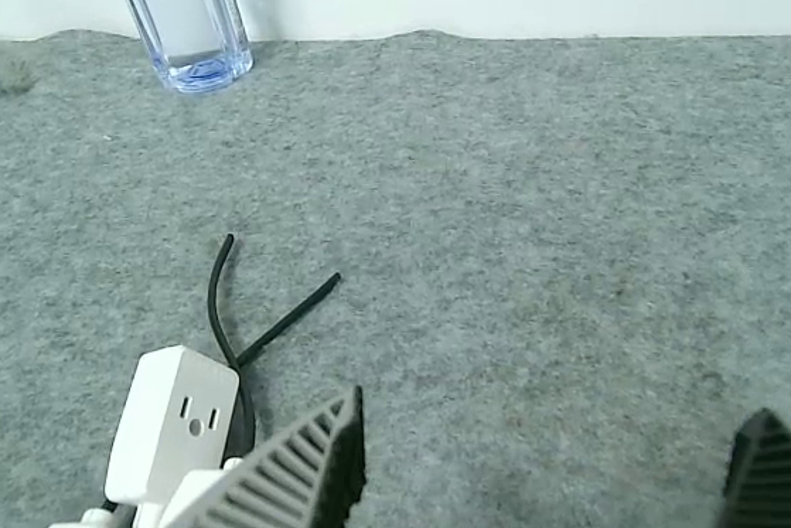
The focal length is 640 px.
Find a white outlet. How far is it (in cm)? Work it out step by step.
Location: (174, 421)
Edges: (119, 426), (220, 456)
Span in the image = √((220 − 119)² + (456 − 426)²) = 105 px
Physical span ≈ 3.2 cm
Distance = focal length × physical span ÷ span in the image = 640 × 3.2 ÷ 105 = 19.5 cm
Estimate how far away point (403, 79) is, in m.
0.397
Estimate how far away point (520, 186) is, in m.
0.319
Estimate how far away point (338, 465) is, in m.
0.103
